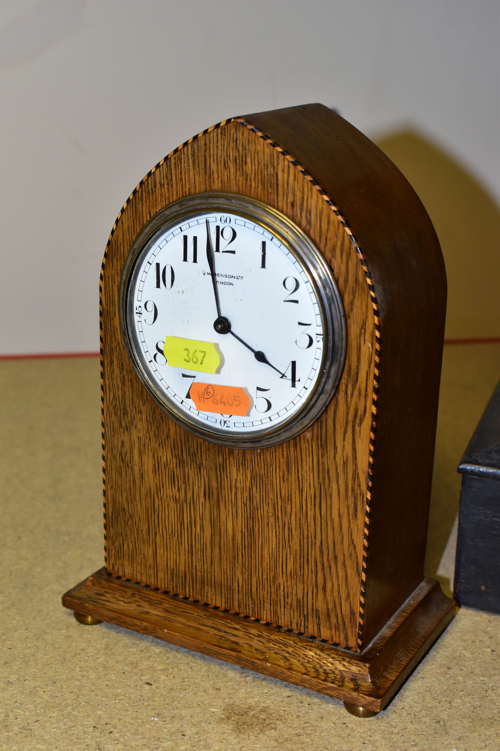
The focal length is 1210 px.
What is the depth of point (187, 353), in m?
0.474
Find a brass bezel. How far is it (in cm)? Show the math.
Pixel: (308, 266)
Edge pixels: (187, 197), (301, 431)
Size in the image = sqrt((301 - 187)^2 + (431 - 197)^2) = 260 px
Actual size: about 9.7 cm
Distance from the camera = focal length * actual size / size in the image = 1210 * 9.7 / 260 = 45.1 cm
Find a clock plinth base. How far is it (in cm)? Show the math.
Pixel: (275, 643)
Edge pixels: (62, 601), (419, 658)
Size in the image = sqrt((419 - 62)^2 + (658 - 601)^2) = 362 px
Actual size: about 14.8 cm
Distance from the camera = focal length * actual size / size in the image = 1210 * 14.8 / 362 = 49.5 cm
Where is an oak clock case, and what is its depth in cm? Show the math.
Pixel: (301, 478)
Edge pixels: (265, 113), (279, 676)
Size in the image = sqrt((279 - 265)^2 + (676 - 113)^2) = 563 px
Actual size: about 21.9 cm
Distance from the camera = focal length * actual size / size in the image = 1210 * 21.9 / 563 = 47.1 cm
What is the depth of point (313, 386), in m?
0.449
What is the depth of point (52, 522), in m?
0.630
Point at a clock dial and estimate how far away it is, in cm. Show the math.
Pixel: (230, 319)
Edge pixels: (196, 197), (264, 443)
Size in the image = sqrt((264 - 196)^2 + (443 - 197)^2) = 255 px
Actual size: about 9.7 cm
Distance from the camera = focal length * actual size / size in the image = 1210 * 9.7 / 255 = 46.0 cm
